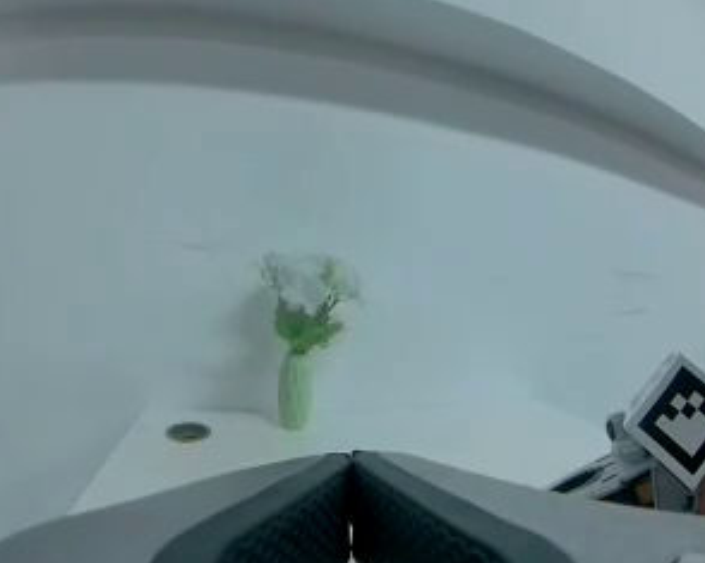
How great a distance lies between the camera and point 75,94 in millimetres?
510

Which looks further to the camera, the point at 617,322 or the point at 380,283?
the point at 617,322

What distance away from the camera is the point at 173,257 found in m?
0.58

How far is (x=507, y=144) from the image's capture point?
2.334 ft

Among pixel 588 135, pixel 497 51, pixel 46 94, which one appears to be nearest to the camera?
pixel 46 94

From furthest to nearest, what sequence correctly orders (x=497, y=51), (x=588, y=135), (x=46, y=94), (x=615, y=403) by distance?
1. (x=615, y=403)
2. (x=588, y=135)
3. (x=497, y=51)
4. (x=46, y=94)

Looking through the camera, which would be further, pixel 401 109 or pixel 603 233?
pixel 603 233

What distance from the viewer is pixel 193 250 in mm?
591

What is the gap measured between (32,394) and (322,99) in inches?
30.79

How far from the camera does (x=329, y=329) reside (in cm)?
56.2

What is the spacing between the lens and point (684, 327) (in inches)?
37.24

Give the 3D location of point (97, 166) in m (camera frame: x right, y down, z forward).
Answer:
(-0.444, -0.198, 0.536)

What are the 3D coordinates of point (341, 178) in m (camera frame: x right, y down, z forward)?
(-0.020, -0.187, 0.639)

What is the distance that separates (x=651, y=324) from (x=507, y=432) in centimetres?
66.0

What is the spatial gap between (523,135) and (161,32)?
76.3 centimetres

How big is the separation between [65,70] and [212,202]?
388mm

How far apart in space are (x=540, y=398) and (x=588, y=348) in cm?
18.7

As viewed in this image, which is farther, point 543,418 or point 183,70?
point 543,418

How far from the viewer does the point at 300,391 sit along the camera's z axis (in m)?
0.57

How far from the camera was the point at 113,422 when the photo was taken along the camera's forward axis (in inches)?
22.92

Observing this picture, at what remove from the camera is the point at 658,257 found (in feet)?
2.85

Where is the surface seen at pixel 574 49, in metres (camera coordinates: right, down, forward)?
(0.446, -0.465, 0.580)

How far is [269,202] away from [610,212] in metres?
0.82
